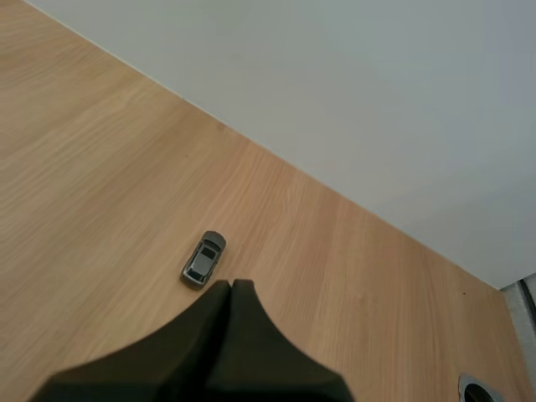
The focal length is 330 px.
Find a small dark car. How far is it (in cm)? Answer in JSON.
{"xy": [198, 270], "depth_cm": 30.5}
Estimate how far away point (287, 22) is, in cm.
37.4
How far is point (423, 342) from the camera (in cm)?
40.1
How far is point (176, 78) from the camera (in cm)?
46.6
